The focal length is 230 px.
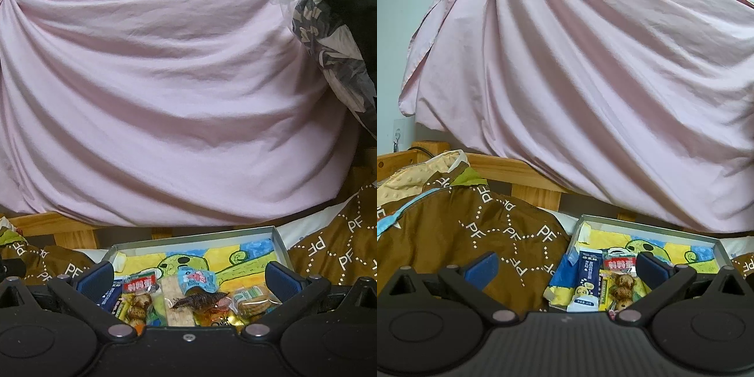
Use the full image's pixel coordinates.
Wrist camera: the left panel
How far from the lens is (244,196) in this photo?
1.602ft

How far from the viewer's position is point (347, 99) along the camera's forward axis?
0.40 m

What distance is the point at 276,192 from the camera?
49.1cm

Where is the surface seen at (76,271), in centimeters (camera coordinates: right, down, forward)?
(-22.8, 16.5, 41.3)

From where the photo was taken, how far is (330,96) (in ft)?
1.66

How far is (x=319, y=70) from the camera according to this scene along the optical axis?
0.50m

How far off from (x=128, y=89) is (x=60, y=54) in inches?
9.77

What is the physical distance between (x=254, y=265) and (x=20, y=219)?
60.7 centimetres

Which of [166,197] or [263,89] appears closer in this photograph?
[166,197]

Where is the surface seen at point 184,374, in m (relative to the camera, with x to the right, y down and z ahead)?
(-0.001, 0.040, 0.038)

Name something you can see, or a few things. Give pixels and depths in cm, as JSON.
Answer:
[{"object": "tray", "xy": [196, 239], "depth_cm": 47.9}]

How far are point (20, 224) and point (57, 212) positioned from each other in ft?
0.48

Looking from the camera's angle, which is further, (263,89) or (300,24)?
(263,89)

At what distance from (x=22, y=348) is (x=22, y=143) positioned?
2.194 ft

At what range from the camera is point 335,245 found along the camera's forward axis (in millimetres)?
334

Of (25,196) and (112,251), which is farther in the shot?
(25,196)

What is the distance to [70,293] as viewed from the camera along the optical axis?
0.232ft

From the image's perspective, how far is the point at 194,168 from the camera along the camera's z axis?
0.51 metres
